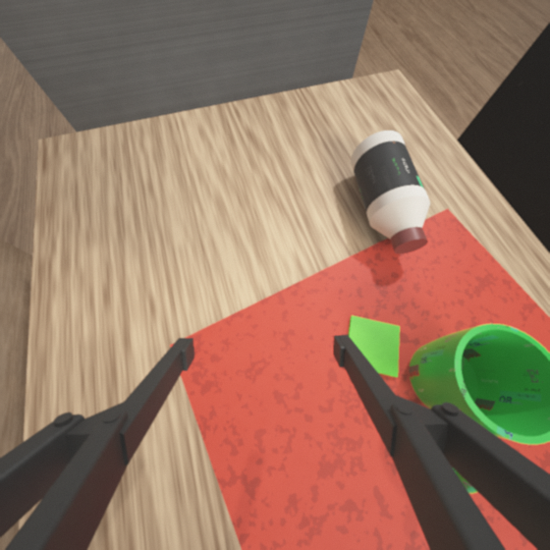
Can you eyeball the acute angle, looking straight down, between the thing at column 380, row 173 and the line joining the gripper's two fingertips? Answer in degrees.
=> 84°
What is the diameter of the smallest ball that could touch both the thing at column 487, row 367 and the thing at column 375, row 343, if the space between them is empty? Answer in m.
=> 0.011 m
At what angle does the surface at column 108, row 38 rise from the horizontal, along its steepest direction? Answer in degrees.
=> 90°
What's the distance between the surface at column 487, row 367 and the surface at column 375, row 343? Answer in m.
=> 0.089 m
